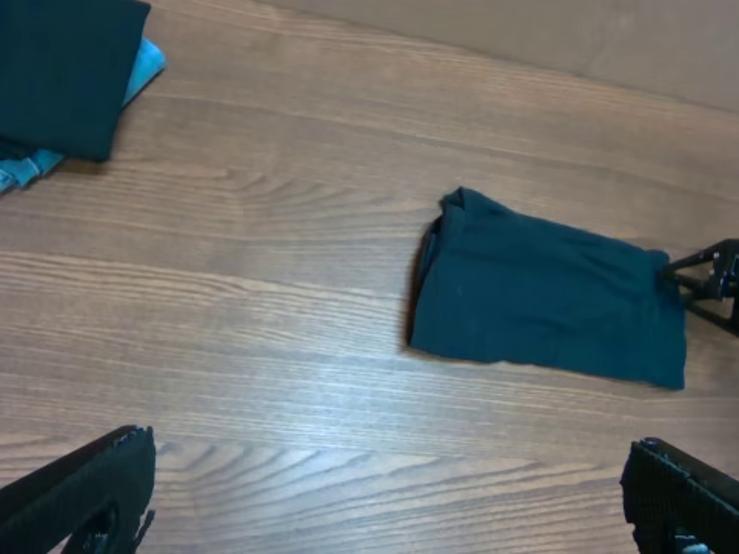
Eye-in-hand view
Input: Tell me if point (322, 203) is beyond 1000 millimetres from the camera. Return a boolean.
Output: False
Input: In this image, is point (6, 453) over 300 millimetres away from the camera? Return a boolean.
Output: True
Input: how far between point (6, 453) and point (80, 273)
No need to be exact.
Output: 163 millimetres
